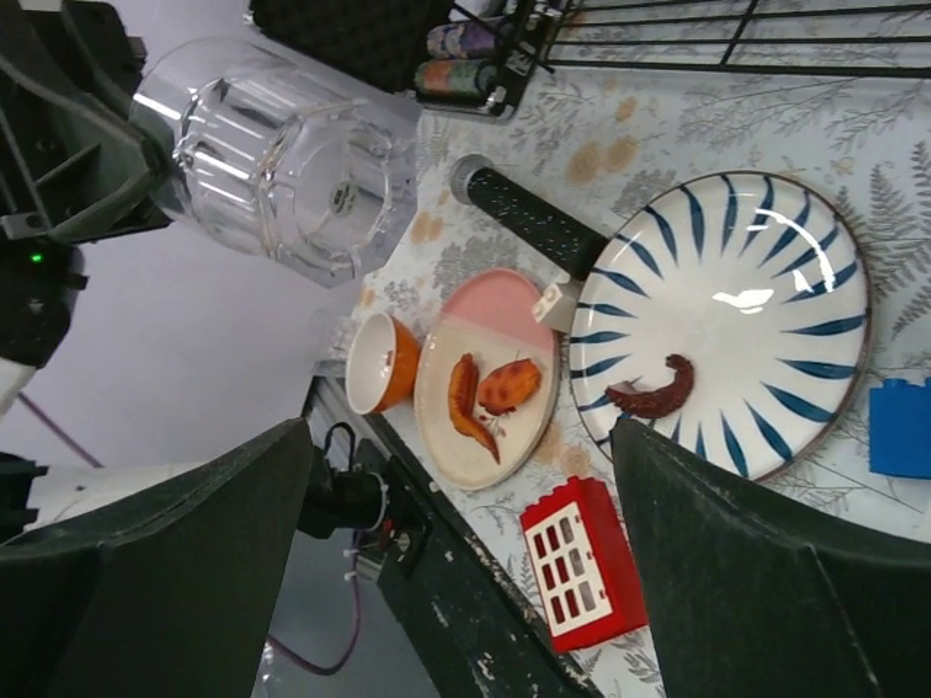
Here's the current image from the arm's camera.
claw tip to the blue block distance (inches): 8.4
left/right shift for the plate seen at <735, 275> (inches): right: 6.5
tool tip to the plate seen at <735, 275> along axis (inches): 7.2
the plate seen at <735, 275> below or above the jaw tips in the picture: above
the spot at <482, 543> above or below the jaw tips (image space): below
